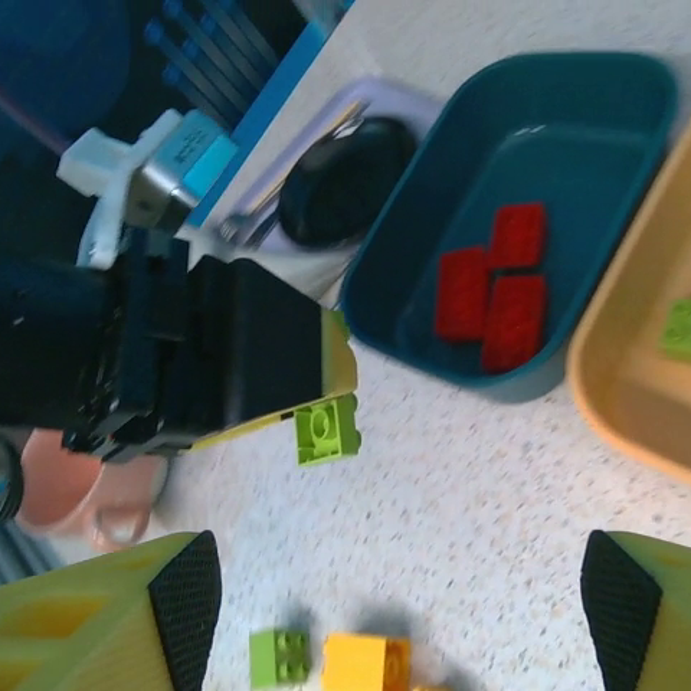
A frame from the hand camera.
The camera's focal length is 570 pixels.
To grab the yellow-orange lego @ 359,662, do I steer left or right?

left

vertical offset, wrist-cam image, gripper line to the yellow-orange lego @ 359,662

down by 0.218 meters

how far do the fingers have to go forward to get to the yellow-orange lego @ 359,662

about 0.132 meters

